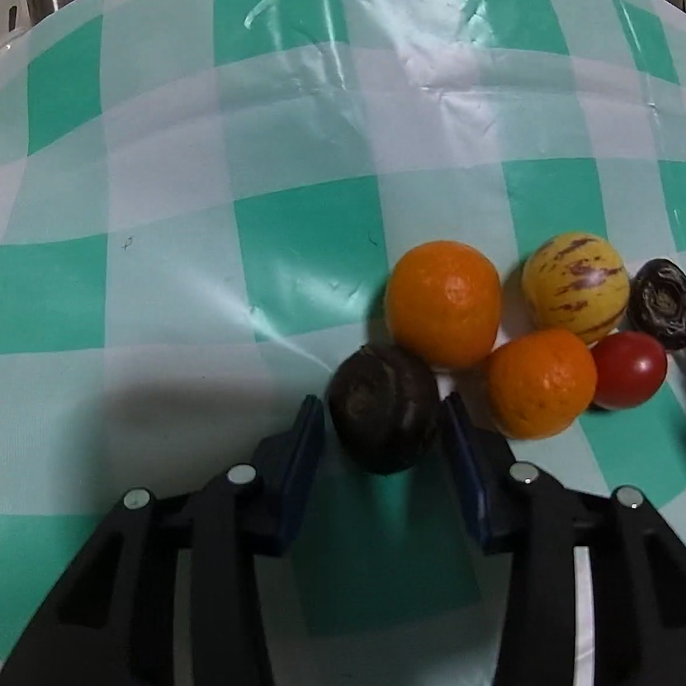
Q: A pointer held at the dark purple-brown fruit seen at [384, 392] should indicate the yellow striped fruit seen at [575, 282]. Which way in the image does it aim horizontally, left or right? Answer in JSON.
A: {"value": "right"}
Q: If paper is unrolled rightward across the image from beyond both, which of the small red tomato seen at [630, 360] or the dark purple-brown fruit seen at [384, 392] vanishes under it first? Answer in JSON.
A: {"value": "the dark purple-brown fruit"}
Q: If a divider were set up midway between the yellow striped fruit seen at [575, 282] and the orange seen at [443, 290], which compartment would the orange seen at [443, 290] end up in, from the camera's view: left or right? Answer in JSON.
A: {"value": "left"}
Q: To stop the small red tomato seen at [630, 360] from being pushed sideways into the orange seen at [443, 290], which side of the small red tomato seen at [630, 360] should a stopper go on, left or right, as the camera sees it? Answer in JSON.
A: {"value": "left"}
